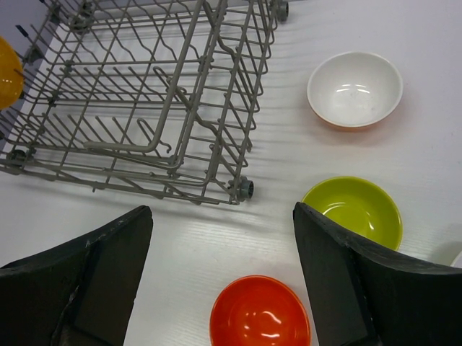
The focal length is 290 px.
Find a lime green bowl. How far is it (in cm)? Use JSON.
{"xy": [354, 202], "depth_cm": 36.0}
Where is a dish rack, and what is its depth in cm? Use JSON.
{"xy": [143, 89], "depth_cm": 51.8}
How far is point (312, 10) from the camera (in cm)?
49.5
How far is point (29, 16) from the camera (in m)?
0.554
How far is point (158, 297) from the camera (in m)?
0.406
